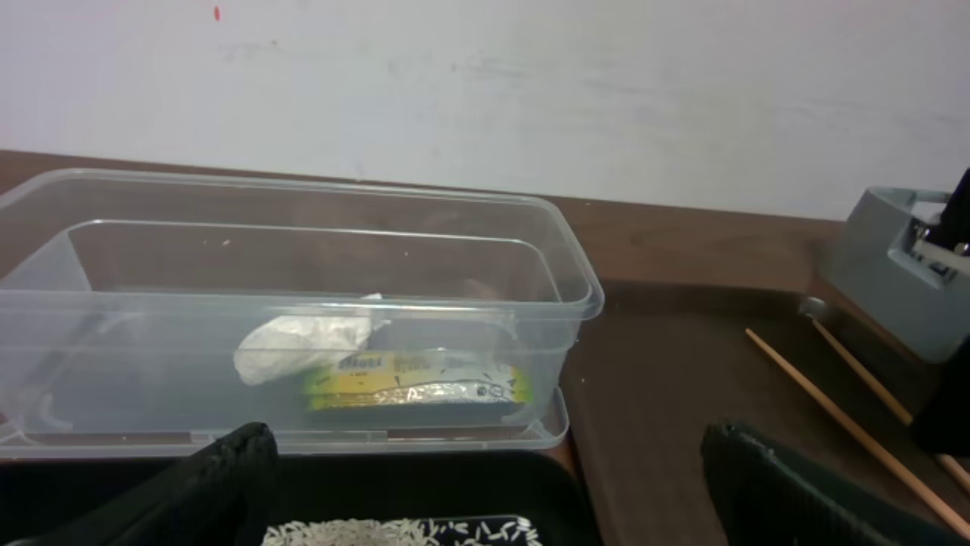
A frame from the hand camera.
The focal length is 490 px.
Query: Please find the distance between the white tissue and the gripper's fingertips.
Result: Around 175 millimetres to the white tissue.
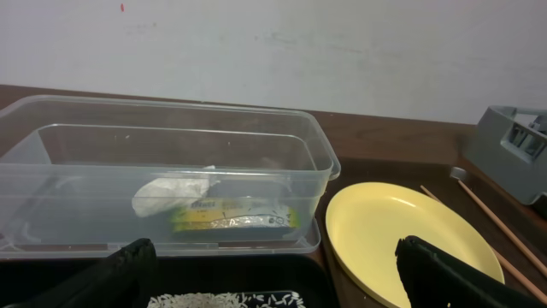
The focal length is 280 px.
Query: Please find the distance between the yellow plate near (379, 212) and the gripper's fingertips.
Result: Around 297 millimetres to the yellow plate.
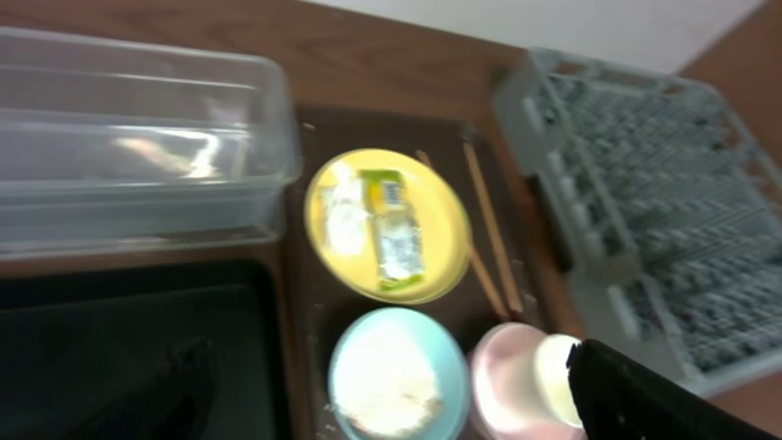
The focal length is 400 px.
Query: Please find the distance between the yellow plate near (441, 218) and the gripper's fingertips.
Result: Around 380 millimetres to the yellow plate.
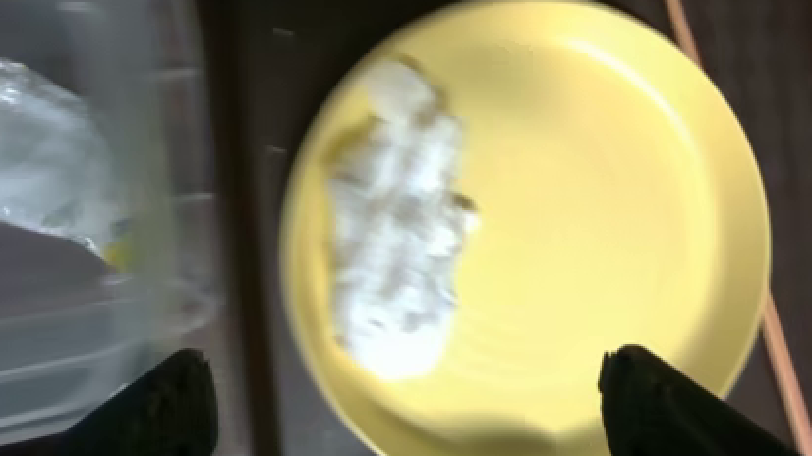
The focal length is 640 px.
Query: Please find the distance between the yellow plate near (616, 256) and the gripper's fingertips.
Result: Around 179 millimetres to the yellow plate.
